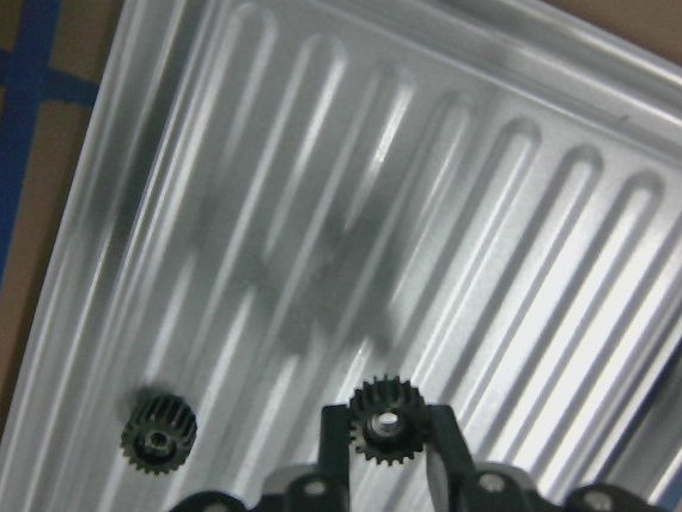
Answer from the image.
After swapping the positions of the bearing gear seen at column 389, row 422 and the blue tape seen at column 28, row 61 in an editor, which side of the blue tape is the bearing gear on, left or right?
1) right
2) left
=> 2) left
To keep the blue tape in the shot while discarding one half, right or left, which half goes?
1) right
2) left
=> 1) right
